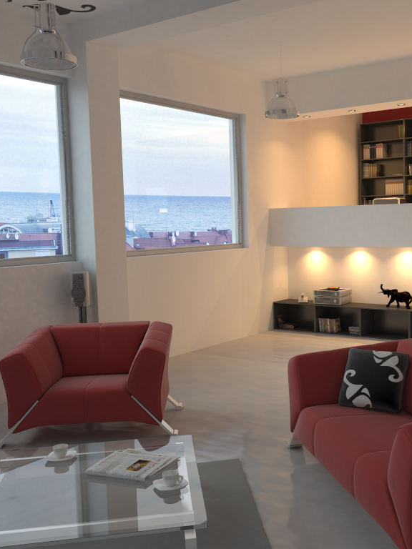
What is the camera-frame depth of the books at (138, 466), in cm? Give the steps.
Edge pixels: (85, 472), (178, 457)
True span across the view ≈ 48.8 cm
Apparent span = √((178 − 85)² + (472 − 457)²) = 94 px
Focal length ≈ 630 px
Depth = focal length × true span / apparent span = 630 × 48.8 / 94 = 327.1 cm
